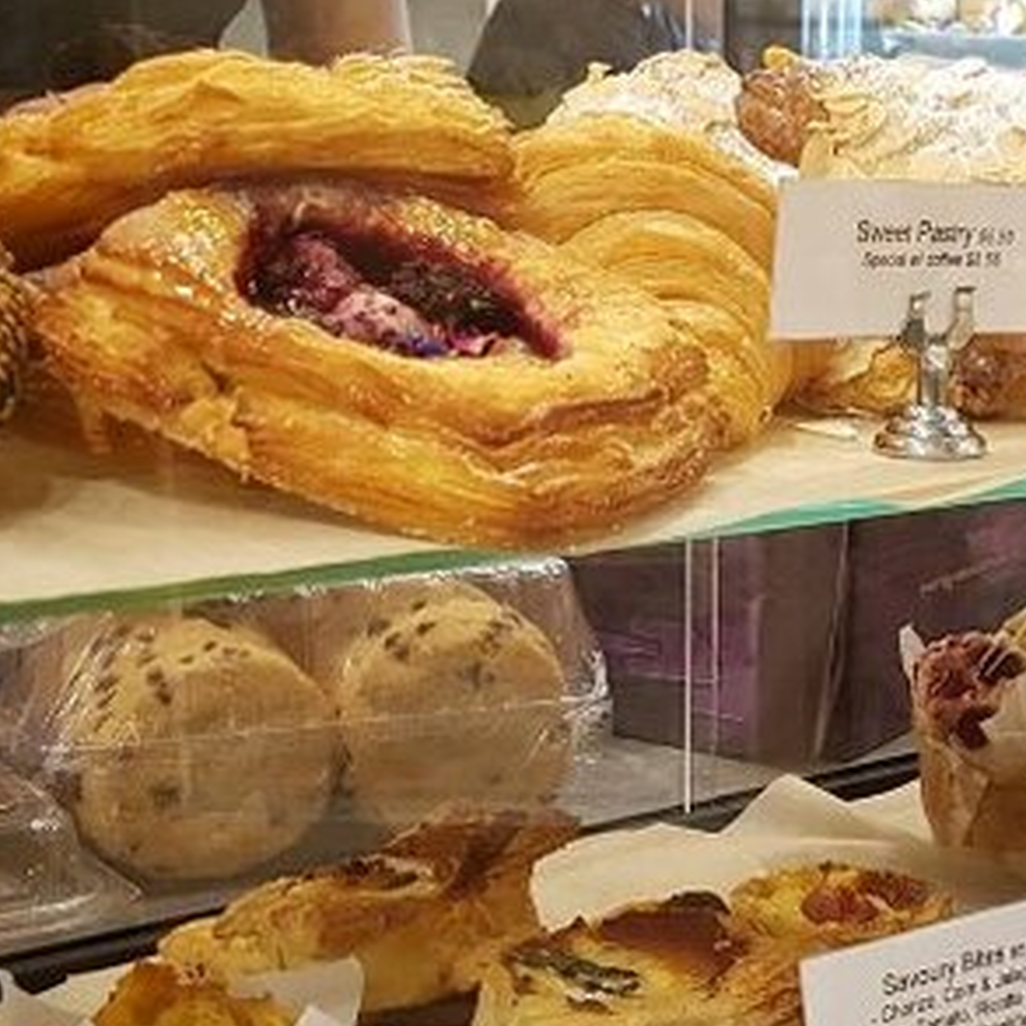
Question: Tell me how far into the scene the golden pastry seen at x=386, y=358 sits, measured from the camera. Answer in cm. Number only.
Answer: 51.6

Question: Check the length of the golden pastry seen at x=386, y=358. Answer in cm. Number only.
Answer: 12.2

